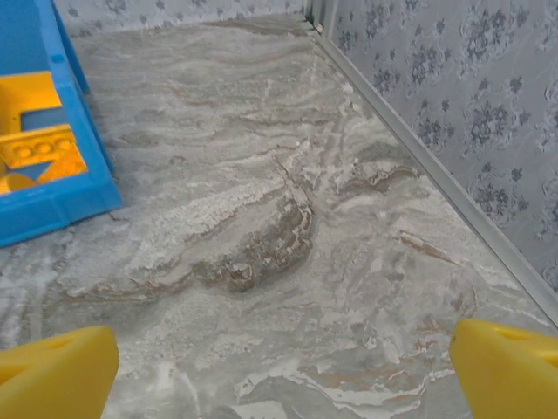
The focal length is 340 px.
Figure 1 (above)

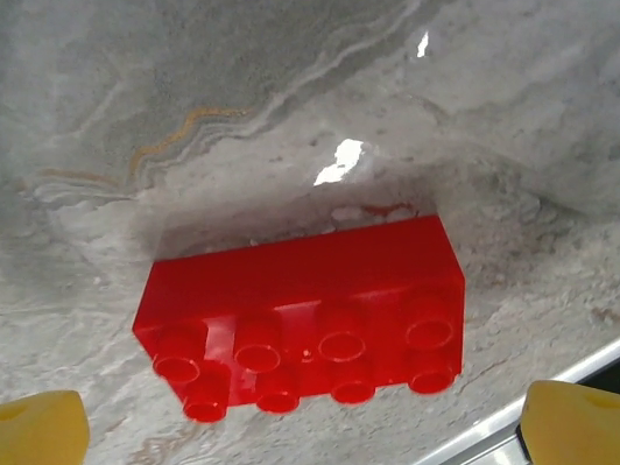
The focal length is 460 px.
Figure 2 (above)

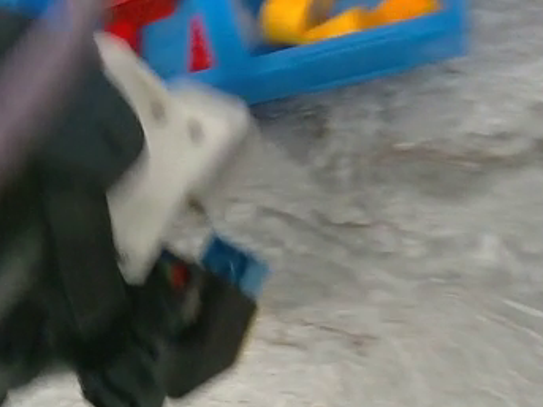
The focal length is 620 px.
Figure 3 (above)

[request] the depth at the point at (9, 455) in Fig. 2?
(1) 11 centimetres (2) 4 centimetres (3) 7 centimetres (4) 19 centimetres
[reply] (3)
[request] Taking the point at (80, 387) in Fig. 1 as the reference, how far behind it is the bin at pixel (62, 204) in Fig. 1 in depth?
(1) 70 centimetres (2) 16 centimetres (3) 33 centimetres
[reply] (2)
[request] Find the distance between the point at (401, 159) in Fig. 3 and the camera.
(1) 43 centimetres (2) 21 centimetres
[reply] (1)
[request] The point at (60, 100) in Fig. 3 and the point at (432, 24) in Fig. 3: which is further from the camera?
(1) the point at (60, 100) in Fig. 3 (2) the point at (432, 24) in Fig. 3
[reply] (2)
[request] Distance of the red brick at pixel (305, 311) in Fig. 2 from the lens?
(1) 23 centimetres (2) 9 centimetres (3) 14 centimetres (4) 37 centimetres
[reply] (2)
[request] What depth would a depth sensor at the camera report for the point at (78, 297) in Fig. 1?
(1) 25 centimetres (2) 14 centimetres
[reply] (1)
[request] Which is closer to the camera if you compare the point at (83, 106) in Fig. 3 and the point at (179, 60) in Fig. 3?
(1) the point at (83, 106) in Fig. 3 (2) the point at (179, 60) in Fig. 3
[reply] (1)
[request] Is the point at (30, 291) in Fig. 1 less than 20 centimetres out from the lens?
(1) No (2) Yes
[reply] (1)
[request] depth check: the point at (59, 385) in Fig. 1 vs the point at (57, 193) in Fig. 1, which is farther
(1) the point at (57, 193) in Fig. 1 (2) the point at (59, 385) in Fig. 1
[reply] (1)
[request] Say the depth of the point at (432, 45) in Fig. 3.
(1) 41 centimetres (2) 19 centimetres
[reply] (1)
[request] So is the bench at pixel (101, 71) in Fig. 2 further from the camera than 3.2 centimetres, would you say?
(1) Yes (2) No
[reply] (1)
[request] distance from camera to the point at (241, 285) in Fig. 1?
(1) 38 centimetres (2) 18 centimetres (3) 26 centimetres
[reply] (3)
